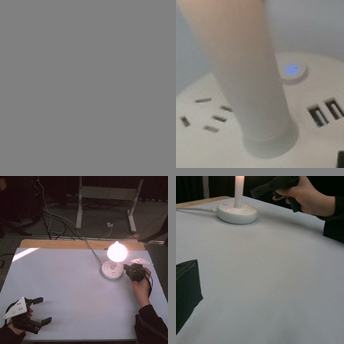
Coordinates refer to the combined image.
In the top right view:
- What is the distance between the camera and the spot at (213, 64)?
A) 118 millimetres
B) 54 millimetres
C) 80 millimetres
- A
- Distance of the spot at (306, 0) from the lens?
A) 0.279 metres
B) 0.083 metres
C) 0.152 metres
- A
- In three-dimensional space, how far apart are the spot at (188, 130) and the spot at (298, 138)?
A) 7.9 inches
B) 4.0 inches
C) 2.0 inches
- C
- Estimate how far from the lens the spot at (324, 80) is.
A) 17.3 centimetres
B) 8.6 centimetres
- A
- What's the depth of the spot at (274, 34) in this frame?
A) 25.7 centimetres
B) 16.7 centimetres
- A
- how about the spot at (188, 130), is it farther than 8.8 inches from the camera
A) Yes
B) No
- B
